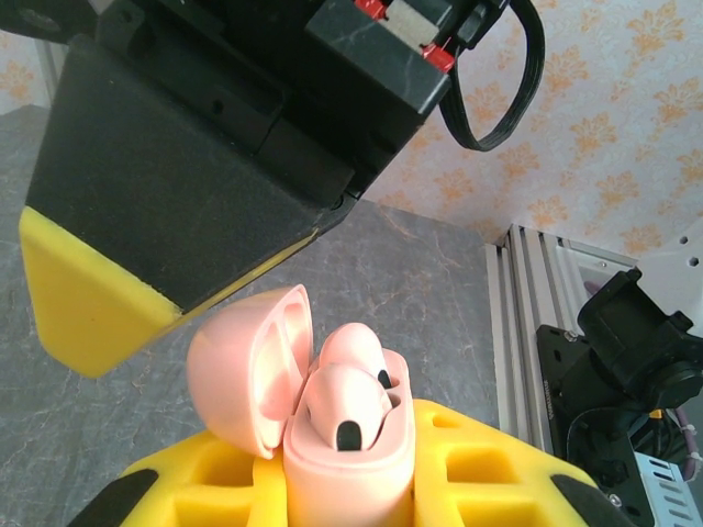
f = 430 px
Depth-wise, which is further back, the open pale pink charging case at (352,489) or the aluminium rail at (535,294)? The aluminium rail
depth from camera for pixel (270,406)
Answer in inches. 2.6 in
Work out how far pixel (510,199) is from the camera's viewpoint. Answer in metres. 0.635 m
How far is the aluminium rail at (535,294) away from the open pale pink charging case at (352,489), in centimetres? 53.5 cm
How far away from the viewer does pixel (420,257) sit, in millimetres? 547 mm
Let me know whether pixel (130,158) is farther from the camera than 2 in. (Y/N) Y
